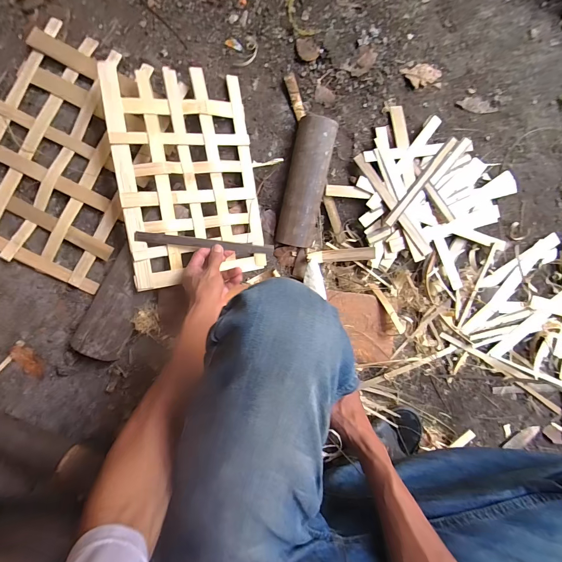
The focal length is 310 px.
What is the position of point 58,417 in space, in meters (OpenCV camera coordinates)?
(-0.392, 0.241, 0.550)

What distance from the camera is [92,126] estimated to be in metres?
0.526

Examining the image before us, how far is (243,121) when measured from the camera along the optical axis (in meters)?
0.565

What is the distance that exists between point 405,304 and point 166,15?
674 millimetres

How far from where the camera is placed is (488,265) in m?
0.630

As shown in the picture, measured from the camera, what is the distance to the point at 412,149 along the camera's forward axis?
0.598 m

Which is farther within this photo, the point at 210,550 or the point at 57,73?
the point at 57,73

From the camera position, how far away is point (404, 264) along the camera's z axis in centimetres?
61.5

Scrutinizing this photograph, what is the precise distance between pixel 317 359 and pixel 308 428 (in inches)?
2.58

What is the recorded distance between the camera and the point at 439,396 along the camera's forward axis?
639mm

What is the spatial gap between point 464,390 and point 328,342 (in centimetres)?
55.4

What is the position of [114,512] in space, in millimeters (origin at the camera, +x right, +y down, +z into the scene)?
(-144, 200, 270)

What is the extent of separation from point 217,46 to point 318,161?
27.2cm

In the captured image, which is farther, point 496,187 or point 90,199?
point 496,187

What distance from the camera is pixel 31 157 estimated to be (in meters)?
0.522

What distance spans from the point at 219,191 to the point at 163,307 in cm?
22.8

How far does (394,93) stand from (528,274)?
0.454 metres

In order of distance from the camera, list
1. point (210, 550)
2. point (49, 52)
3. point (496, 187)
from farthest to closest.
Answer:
point (496, 187), point (49, 52), point (210, 550)

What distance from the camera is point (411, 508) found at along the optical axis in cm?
37.8

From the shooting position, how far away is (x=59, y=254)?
0.537 metres

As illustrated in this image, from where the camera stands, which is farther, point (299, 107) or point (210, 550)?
point (299, 107)

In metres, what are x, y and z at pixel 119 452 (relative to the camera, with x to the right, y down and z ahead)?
(-0.159, 0.169, 0.309)

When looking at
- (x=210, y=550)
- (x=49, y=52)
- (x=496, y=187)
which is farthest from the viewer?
(x=496, y=187)
